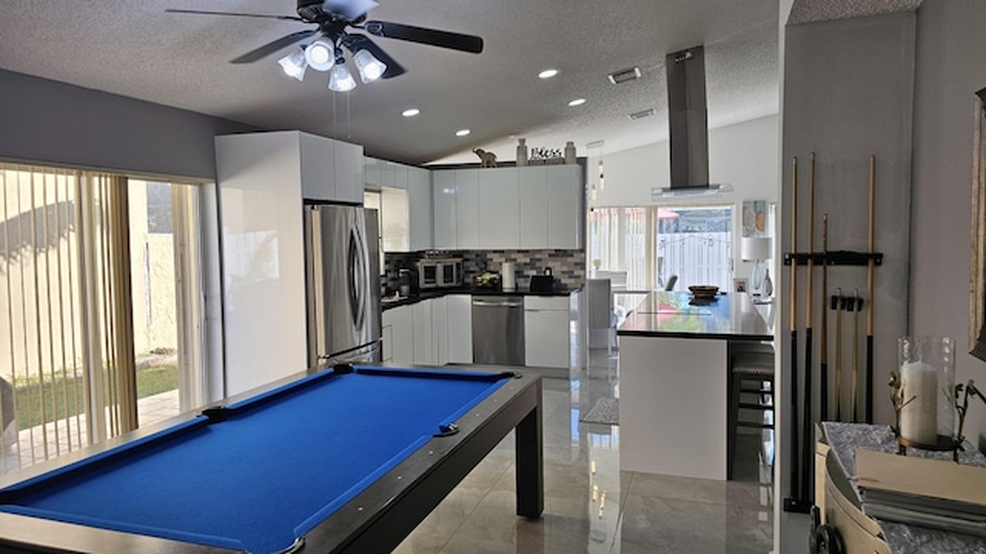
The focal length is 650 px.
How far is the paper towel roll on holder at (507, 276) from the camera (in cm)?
741.8
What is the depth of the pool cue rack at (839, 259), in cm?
260.9
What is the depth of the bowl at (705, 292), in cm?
590.6
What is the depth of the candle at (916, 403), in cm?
170.2
